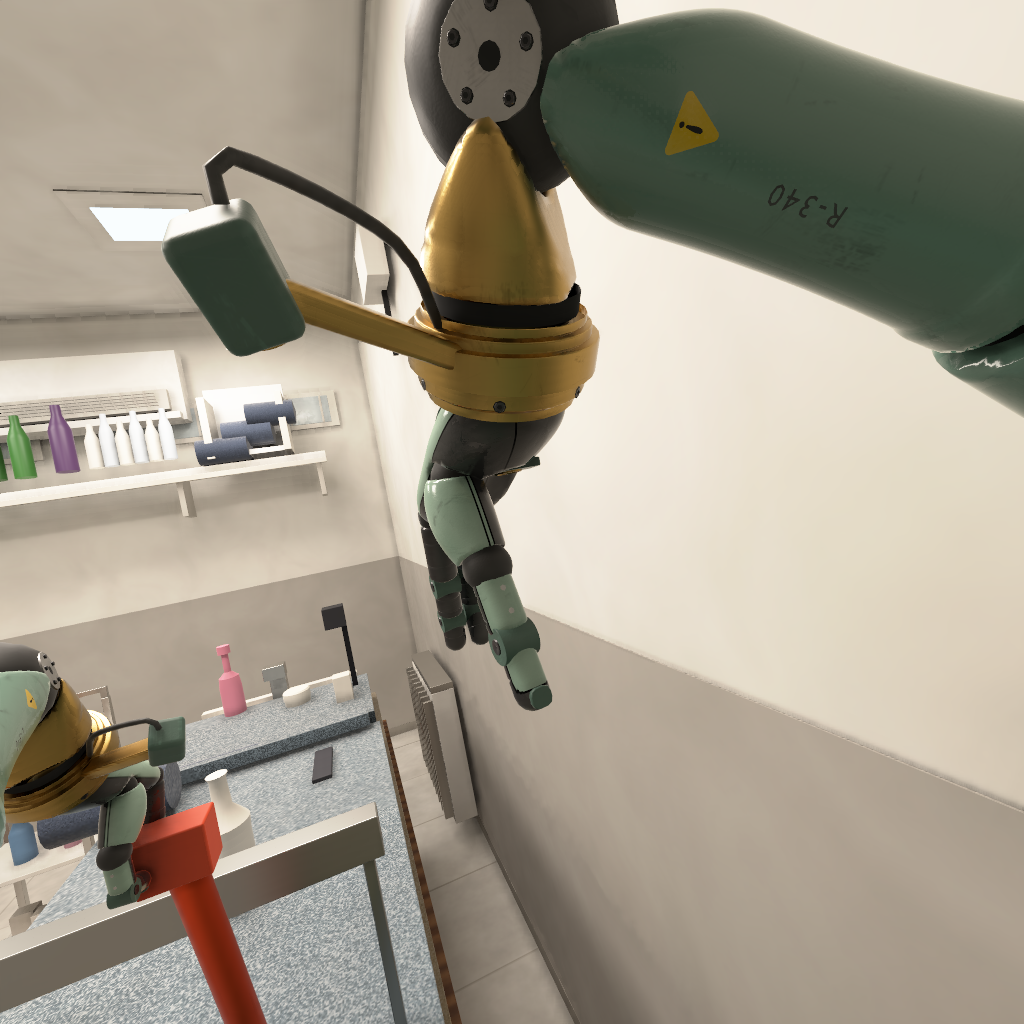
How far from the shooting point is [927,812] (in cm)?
35.6

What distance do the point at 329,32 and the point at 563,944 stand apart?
2.762 m

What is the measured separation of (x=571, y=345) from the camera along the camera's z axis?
5.94 inches

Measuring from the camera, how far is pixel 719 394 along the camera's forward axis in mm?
470

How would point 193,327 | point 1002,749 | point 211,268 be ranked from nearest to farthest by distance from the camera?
point 211,268 < point 1002,749 < point 193,327

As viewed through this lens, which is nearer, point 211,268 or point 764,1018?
point 211,268

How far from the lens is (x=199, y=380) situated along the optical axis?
3099mm

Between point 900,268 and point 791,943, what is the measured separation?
26.42 inches

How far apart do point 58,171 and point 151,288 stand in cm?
95.0

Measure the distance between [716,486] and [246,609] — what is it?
130.67 inches

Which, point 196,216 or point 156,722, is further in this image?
point 156,722

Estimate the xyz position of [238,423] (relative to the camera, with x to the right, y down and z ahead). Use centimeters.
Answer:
(-158.2, -51.2, 283.9)

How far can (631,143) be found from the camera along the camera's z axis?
0.114 m

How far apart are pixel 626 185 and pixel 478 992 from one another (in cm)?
208.3

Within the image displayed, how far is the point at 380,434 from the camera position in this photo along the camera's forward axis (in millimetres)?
3161

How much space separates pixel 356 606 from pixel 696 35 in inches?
138.42

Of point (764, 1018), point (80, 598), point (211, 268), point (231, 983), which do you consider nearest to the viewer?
point (211, 268)

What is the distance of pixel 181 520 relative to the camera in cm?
303.9

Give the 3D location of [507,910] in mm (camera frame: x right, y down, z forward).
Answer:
(-16, 1449, 1785)

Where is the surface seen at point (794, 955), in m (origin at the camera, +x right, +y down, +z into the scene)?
(0.294, 0.461, 0.510)

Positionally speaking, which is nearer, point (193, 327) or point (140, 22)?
point (140, 22)

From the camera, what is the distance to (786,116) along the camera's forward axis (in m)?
0.107

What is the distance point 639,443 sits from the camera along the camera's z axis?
23.70 inches
